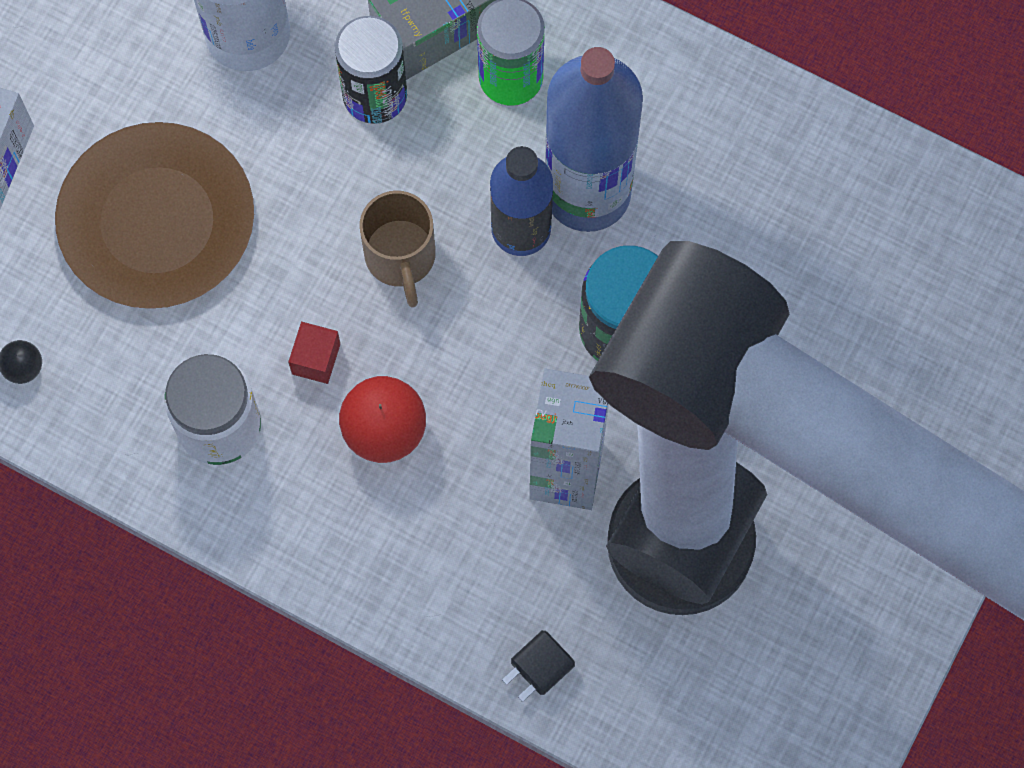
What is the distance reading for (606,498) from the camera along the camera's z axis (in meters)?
2.396

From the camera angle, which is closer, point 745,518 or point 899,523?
point 899,523

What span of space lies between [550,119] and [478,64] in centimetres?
23.4

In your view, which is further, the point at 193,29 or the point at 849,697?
the point at 193,29

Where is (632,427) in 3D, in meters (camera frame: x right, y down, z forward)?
(0.118, 0.043, 2.416)

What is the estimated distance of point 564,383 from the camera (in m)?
2.207

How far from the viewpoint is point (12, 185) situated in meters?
2.491

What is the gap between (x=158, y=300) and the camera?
95.90 inches

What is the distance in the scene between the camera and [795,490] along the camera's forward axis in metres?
2.398

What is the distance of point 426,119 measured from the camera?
2.511 meters

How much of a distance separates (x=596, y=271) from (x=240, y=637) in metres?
1.075

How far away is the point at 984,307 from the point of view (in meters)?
2.452

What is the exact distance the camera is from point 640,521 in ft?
7.372

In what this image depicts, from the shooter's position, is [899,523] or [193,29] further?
[193,29]

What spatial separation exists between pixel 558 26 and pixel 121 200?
48.0 centimetres

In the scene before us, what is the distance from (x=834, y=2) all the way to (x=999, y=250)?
1.082 m

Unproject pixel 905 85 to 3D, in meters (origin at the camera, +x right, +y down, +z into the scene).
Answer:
(0.547, -0.415, 3.436)

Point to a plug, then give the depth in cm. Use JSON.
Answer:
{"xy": [540, 664], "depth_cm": 232.7}

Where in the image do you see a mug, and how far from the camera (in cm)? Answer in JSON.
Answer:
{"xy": [398, 240], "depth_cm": 246.9}
